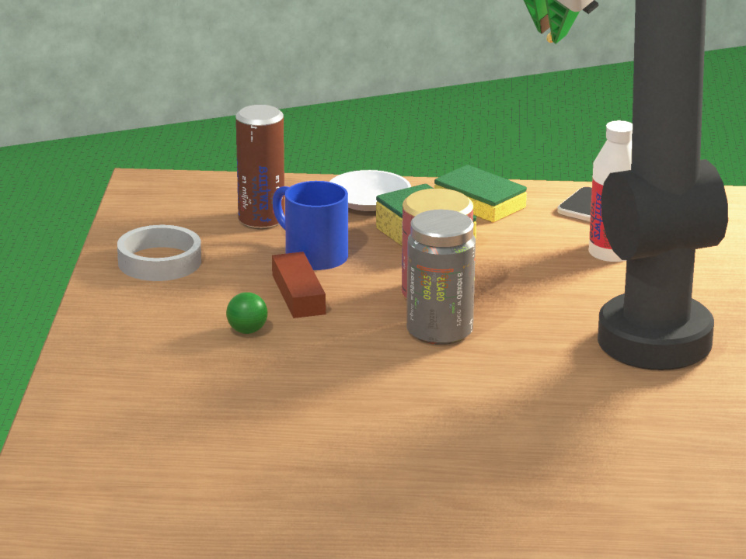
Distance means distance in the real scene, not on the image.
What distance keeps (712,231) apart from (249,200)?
22.38 inches

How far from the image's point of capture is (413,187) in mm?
2558

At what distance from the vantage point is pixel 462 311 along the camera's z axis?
2.294m

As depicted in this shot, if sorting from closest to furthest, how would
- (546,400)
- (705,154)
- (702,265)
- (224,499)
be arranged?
(224,499) → (546,400) → (702,265) → (705,154)

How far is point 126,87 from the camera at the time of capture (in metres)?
4.972

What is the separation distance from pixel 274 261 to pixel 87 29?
256.1 centimetres

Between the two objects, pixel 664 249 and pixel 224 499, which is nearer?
pixel 224 499

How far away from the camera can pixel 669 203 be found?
2.198 meters

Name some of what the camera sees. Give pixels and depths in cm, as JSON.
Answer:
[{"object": "mug", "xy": [315, 221], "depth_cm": 243.4}, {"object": "can", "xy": [259, 164], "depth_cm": 251.2}]

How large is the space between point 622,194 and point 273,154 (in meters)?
0.467

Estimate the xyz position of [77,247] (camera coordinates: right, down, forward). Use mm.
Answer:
(-588, -64, 4482)

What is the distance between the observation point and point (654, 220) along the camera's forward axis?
2193mm

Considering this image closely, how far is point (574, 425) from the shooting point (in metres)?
2.165

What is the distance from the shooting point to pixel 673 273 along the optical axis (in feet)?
7.347

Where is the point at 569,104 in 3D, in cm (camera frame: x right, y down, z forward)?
(45.1, -40.2, 516.3)

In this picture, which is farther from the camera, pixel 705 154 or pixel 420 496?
pixel 705 154

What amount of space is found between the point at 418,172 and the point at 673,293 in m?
2.586

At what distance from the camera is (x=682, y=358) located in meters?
2.258
